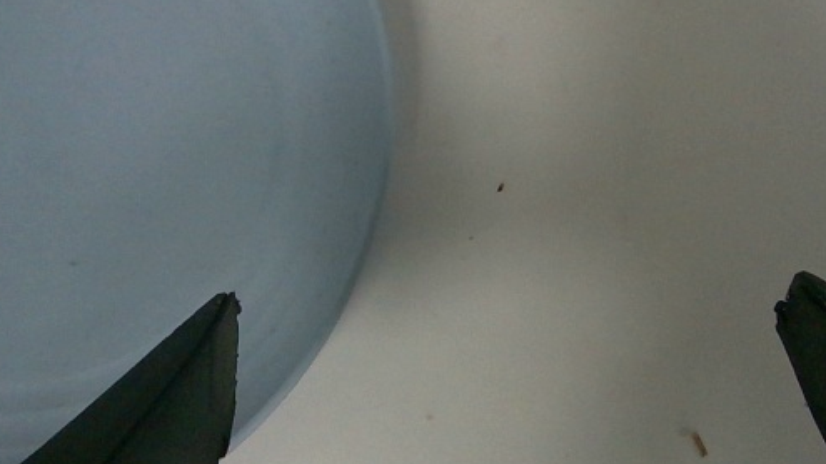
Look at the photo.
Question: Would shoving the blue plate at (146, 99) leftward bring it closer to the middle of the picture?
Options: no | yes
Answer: no

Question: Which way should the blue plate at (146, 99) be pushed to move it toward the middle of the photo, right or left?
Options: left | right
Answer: right

